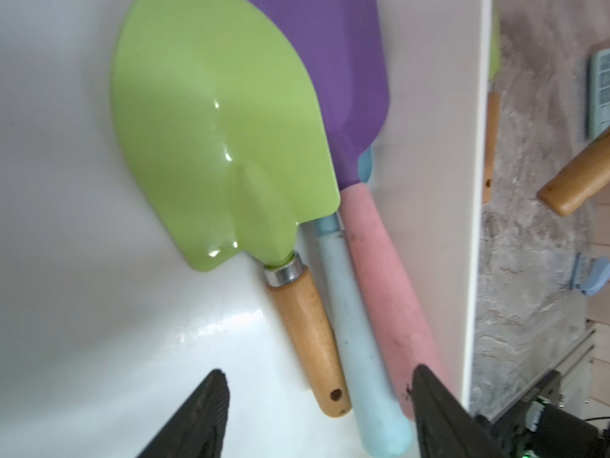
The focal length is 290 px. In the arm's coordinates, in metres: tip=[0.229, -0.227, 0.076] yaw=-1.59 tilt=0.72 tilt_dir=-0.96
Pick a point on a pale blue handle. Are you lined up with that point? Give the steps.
Pale blue handle: pixel (356, 332)
Going straight down, the gripper lands at: (253, 320)
Offset right in the picture ≈ 0.038 m
Offset up in the picture ≈ -0.004 m
Picture right, in the arm's axes = (cos(yaw), sin(yaw)) = (cos(-1.59), sin(-1.59)) = (-0.019, -1.000)
Picture up, in the arm's axes = (-sin(yaw), cos(yaw)) = (1.000, -0.019)
Move = offset right × picture right + offset up × picture up = 0.038 × (-0.019, -1.000) + (-0.004) × (1.000, -0.019) = (-0.005, -0.038) m
Target = tip + move = (0.229, -0.227) + (-0.005, -0.038) = (0.224, -0.265) m
Distance to move = √((-0.005)² + (-0.038)²) = 0.038 m
Lined up (within 0.02 m)? 0.038 ≥ 0.02, so no
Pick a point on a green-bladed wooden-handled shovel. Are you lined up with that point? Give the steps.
Green-bladed wooden-handled shovel: pixel (218, 132)
Going straight down, the gripper lands at: (253, 320)
Offset right in the picture ≈ -0.021 m
Offset up in the picture ≈ 0.079 m
Picture right, in the arm's axes = (cos(yaw), sin(yaw)) = (cos(-1.59), sin(-1.59)) = (-0.019, -1.000)
Picture up, in the arm's axes = (-sin(yaw), cos(yaw)) = (1.000, -0.019)
Move = offset right × picture right + offset up × picture up = -0.021 × (-0.019, -1.000) + 0.079 × (1.000, -0.019) = (0.079, 0.019) m
Target = tip + move = (0.229, -0.227) + (0.079, 0.019) = (0.308, -0.208) m
Distance to move = √(0.079² + 0.019²) = 0.081 m
Lined up (within 0.02 m)? 0.081 ≥ 0.02, so no
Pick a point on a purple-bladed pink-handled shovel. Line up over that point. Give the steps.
Purple-bladed pink-handled shovel: pixel (334, 43)
Going straight down, the gripper lands at: (253, 320)
Offset right in the picture ≈ 0.036 m
Offset up in the picture ≈ 0.125 m
Picture right, in the arm's axes = (cos(yaw), sin(yaw)) = (cos(-1.59), sin(-1.59)) = (-0.019, -1.000)
Picture up, in the arm's axes = (-sin(yaw), cos(yaw)) = (1.000, -0.019)
Move = offset right × picture right + offset up × picture up = 0.036 × (-0.019, -1.000) + 0.125 × (1.000, -0.019) = (0.124, -0.038) m
Target = tip + move = (0.229, -0.227) + (0.124, -0.038) = (0.353, -0.265) m
Distance to move = √(0.124² + (-0.038)²) = 0.130 m
Lined up already (within 0.02 m)? 0.130 ≥ 0.02, so no
